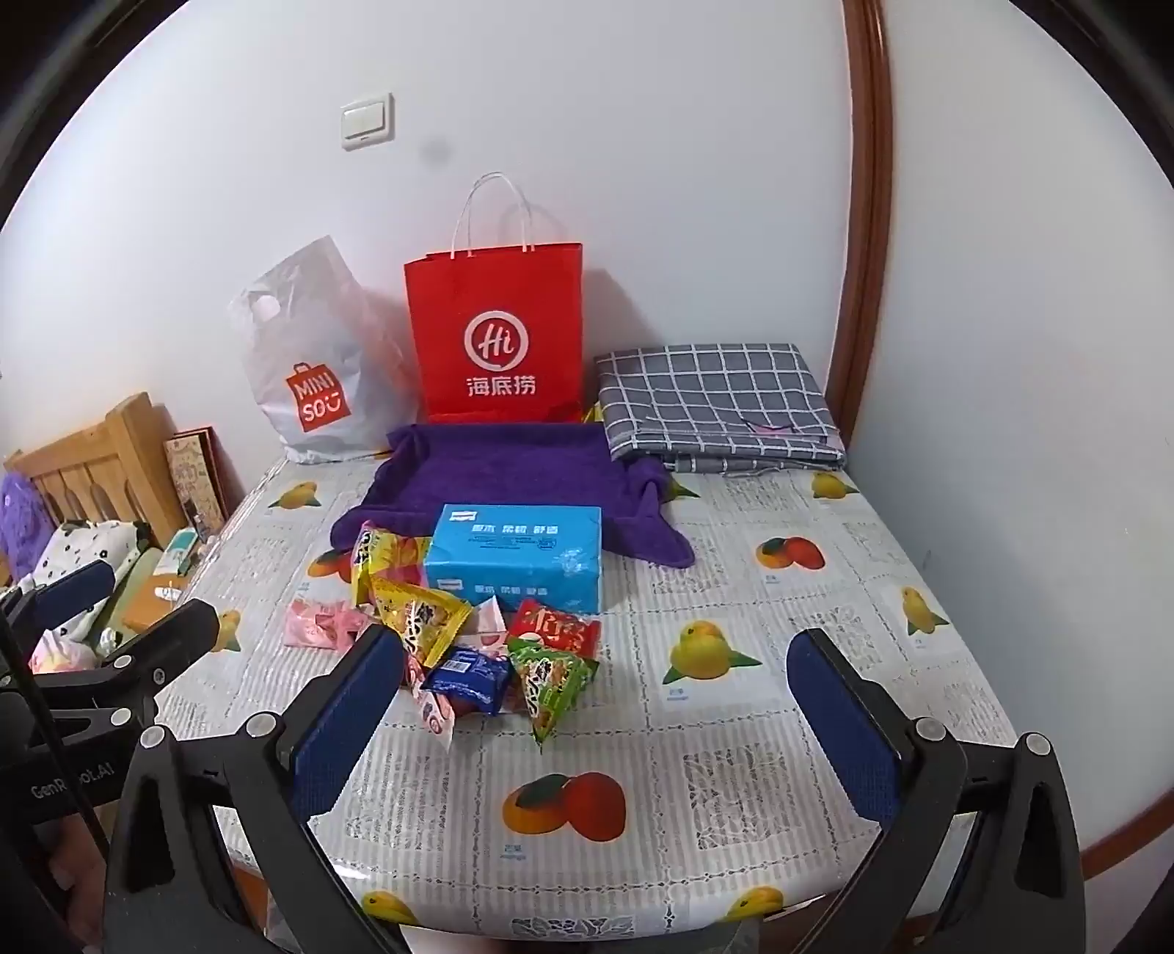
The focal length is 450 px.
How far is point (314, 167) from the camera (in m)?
0.466
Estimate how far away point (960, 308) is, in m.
0.428
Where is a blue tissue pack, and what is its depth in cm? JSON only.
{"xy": [507, 551], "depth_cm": 37.8}
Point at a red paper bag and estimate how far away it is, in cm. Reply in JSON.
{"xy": [495, 316], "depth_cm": 53.1}
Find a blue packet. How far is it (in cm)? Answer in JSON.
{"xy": [470, 677], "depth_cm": 29.6}
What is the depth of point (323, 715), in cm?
6.9
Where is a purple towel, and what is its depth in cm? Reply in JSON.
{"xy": [438, 465], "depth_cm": 59.0}
